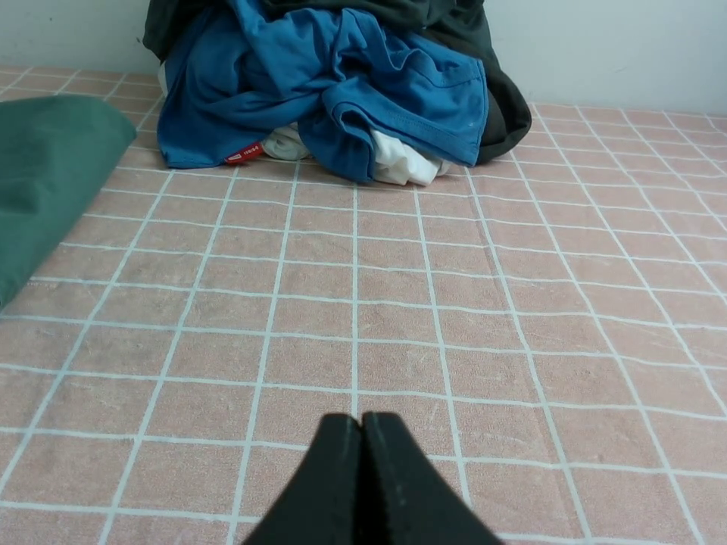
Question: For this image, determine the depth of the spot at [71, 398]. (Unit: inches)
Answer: 12.4 inches.

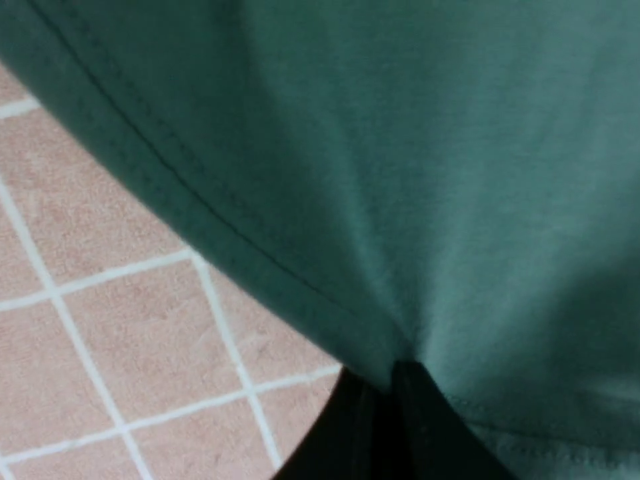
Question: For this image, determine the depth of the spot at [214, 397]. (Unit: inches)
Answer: 7.6 inches.

